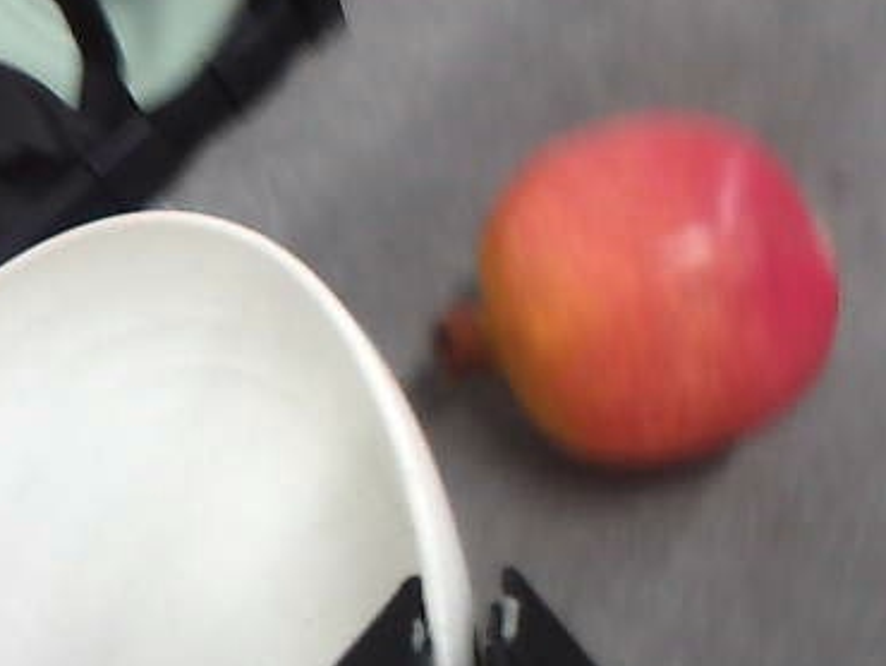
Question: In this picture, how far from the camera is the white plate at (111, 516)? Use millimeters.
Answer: It's roughly 202mm from the lens.

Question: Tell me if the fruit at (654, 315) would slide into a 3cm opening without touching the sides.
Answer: no

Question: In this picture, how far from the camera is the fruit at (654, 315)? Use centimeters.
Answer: The camera is 21.5cm from the fruit at (654, 315).

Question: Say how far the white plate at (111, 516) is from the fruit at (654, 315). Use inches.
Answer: My estimate is 4.4in.

